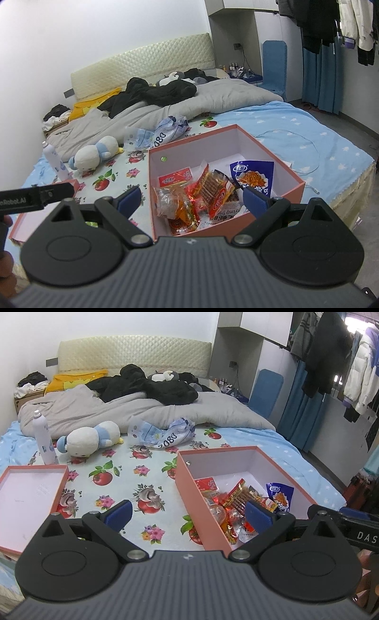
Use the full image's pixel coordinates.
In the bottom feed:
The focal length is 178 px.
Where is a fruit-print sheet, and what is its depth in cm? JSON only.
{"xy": [133, 482], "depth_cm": 54.7}
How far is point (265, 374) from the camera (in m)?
1.694
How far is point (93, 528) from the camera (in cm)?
7.3
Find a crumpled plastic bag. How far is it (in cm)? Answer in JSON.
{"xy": [164, 434], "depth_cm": 76.4}
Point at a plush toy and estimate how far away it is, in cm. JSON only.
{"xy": [91, 439], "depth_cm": 56.2}
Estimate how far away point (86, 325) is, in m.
1.288
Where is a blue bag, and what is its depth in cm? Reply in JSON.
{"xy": [281, 493], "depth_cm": 44.3}
